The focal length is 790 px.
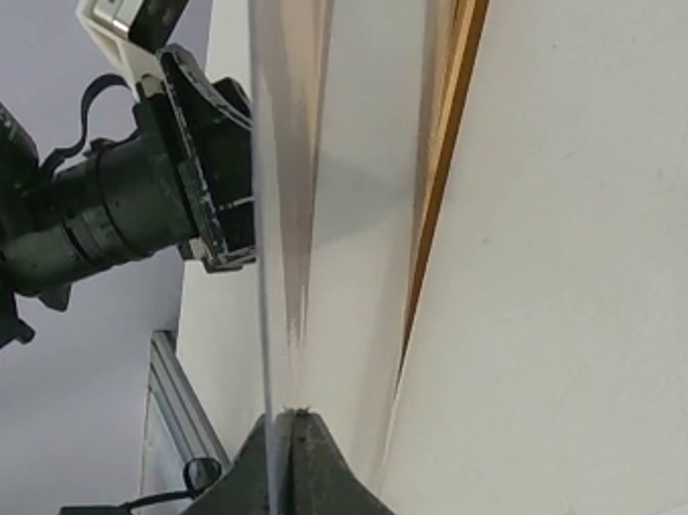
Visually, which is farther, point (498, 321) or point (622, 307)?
point (498, 321)

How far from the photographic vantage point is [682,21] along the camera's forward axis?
0.877 ft

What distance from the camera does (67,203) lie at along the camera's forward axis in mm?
373

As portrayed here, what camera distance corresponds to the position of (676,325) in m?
0.266

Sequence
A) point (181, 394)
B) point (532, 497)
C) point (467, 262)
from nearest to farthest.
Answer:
point (532, 497) < point (467, 262) < point (181, 394)

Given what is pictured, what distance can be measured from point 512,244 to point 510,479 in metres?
0.100

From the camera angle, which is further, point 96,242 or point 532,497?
point 96,242

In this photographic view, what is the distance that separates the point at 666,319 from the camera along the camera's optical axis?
269 mm

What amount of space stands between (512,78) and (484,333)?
109 mm

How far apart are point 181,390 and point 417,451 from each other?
0.428m

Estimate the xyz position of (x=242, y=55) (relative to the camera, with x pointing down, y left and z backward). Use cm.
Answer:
(-15.2, 7.8, -61.8)

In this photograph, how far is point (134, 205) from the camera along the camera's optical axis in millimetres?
368

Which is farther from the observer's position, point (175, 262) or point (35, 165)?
point (175, 262)

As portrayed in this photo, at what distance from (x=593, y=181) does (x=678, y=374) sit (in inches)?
3.05

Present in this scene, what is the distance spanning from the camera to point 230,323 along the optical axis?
0.651 m

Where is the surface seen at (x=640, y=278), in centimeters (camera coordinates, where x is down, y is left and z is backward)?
(0.8, -10.2, -27.9)

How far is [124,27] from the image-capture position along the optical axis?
0.343 metres

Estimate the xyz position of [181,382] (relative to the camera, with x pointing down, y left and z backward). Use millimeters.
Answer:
(127, 165, -787)

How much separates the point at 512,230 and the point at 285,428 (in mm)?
230

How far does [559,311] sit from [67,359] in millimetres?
674

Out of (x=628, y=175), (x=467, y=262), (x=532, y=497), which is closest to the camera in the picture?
(x=628, y=175)

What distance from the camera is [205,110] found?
1.167 ft

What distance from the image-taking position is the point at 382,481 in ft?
1.459
